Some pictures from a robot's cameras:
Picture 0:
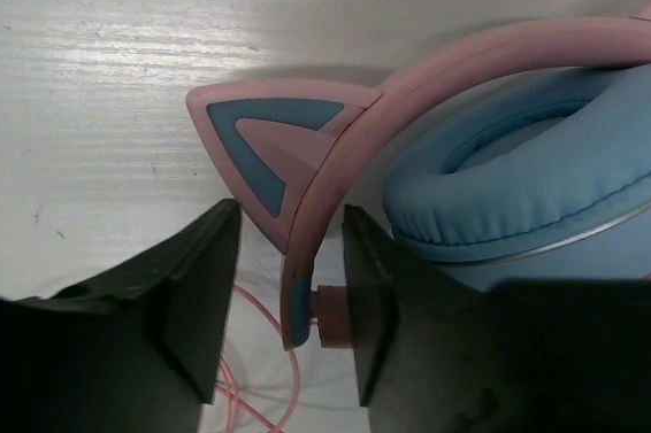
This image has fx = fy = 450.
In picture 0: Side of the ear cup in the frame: right.
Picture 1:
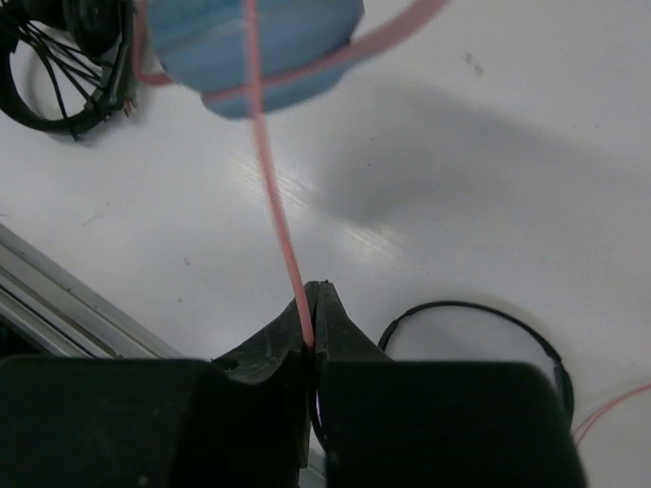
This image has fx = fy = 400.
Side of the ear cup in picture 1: left.
